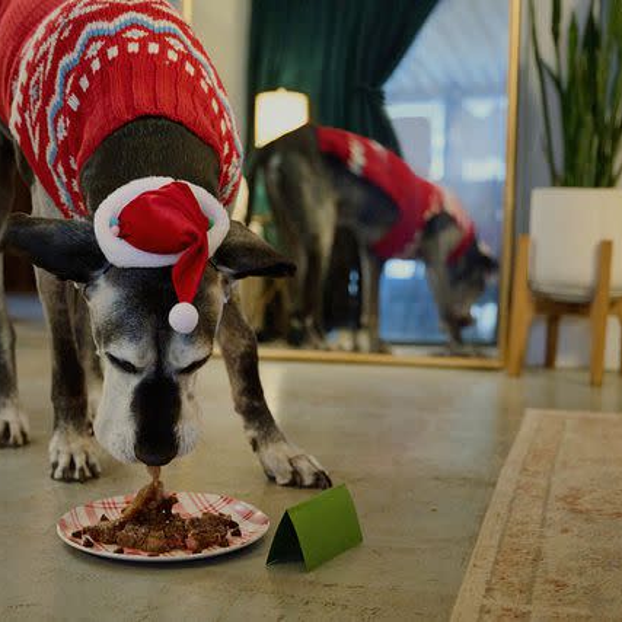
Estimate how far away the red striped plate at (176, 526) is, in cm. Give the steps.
Endpoints: (56, 526), (269, 526)
True size ~ 36.8 cm
Apparent size = 269 - 56 = 213 px
Focal length ~ 1000 px
Distance = focal length * true size / apparent size = 1000 * 36.8 / 213 = 172.8 cm
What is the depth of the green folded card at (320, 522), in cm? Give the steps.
Endpoints: (266, 559), (358, 515)
True size ~ 16.0 cm
Apparent size = sqrt((358 - 266)**2 + (559 - 515)**2) = 102 px
Distance = focal length * true size / apparent size = 1000 * 16.0 / 102 = 156.9 cm
